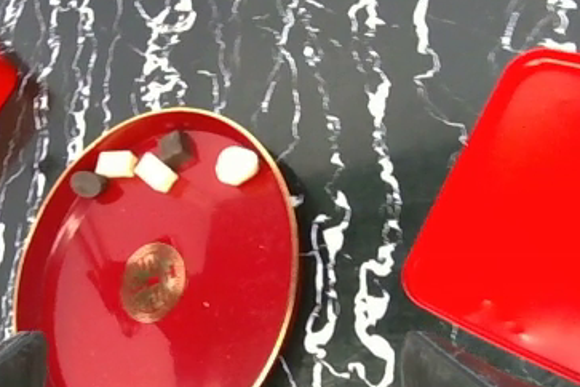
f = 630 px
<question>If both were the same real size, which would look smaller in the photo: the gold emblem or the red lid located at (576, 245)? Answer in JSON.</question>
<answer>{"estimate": "the gold emblem"}</answer>
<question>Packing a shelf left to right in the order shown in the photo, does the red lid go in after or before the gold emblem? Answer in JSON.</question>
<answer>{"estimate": "after"}</answer>
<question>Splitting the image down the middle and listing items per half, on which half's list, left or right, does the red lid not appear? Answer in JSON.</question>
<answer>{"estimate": "left"}</answer>
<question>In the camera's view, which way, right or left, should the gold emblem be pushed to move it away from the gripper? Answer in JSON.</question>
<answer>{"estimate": "left"}</answer>
